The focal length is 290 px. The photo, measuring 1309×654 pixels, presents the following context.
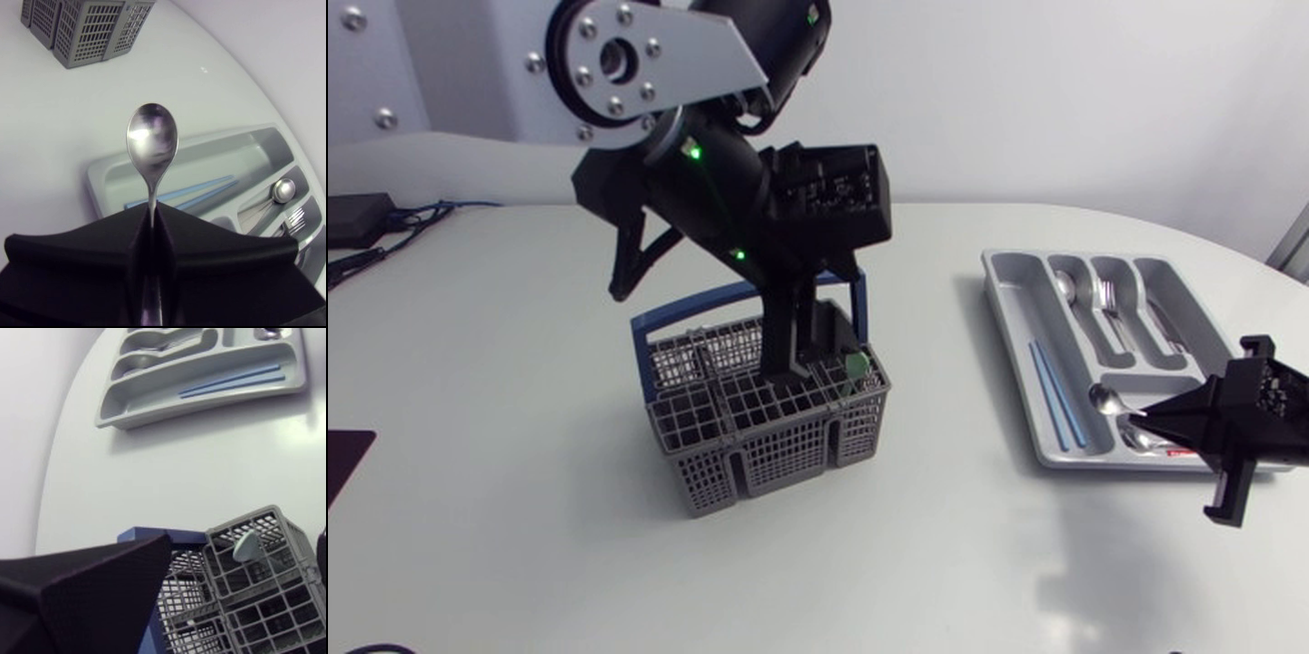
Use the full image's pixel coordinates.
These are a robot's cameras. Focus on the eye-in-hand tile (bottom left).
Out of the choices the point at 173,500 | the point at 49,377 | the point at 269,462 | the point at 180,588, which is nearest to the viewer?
the point at 180,588

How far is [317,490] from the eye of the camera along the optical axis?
296mm

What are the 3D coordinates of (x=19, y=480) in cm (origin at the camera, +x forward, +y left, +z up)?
(64.8, 35.6, 1.8)

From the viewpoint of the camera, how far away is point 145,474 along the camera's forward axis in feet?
1.536

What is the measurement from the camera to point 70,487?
1.962 ft

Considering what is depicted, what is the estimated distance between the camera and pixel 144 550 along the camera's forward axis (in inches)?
3.56

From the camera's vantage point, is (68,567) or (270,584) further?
(270,584)

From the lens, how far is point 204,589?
230 mm

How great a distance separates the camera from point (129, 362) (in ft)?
1.742

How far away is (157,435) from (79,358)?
538 millimetres

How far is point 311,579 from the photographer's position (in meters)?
0.176

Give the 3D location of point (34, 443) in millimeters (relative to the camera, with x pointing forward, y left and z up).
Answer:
(690, 337, 112)

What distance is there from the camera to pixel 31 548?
2.119 feet

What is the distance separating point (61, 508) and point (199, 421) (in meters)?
0.355

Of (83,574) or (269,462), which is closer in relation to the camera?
(83,574)

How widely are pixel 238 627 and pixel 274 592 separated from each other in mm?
40

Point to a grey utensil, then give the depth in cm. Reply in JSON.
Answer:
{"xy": [245, 546], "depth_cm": 19.8}

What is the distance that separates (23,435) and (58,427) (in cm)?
9.8
